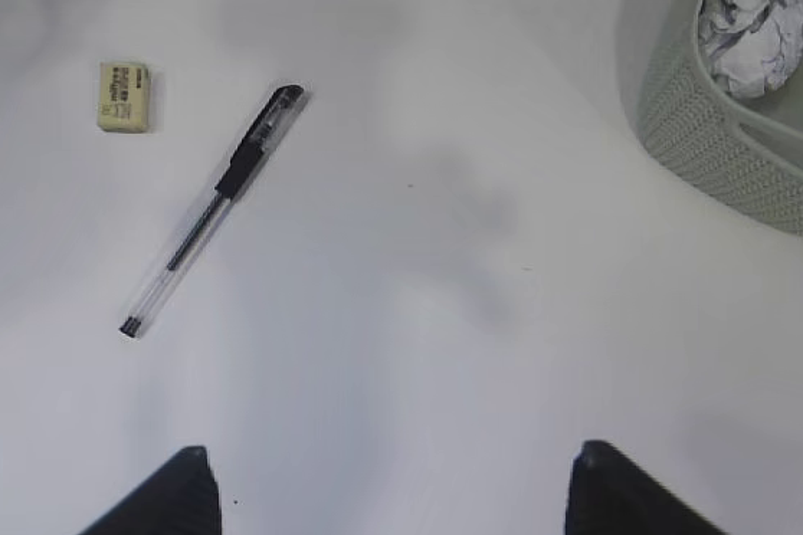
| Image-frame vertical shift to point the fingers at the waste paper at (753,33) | Up. |
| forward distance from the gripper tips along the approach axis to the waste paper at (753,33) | 25.7cm. |
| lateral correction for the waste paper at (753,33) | Right. |
